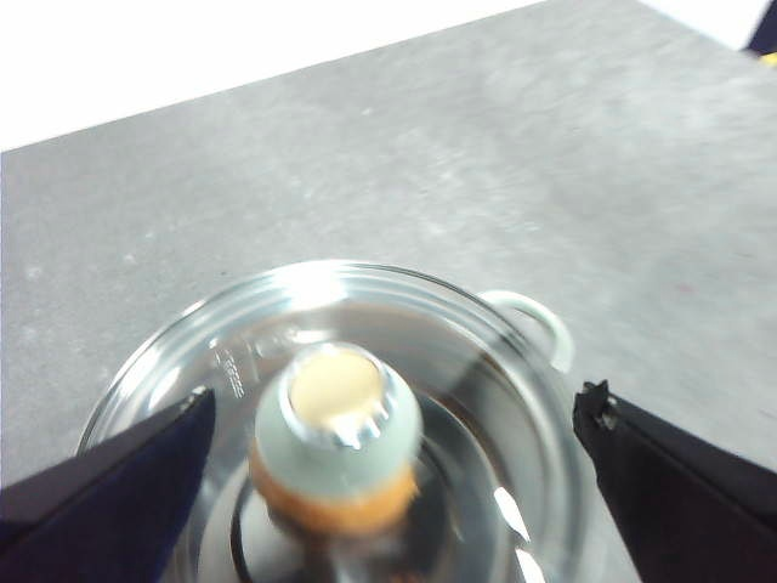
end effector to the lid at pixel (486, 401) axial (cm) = 17
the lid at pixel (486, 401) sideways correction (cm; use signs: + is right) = 5
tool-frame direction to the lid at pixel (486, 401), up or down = down
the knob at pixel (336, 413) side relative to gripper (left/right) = left
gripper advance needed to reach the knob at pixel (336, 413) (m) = 0.07
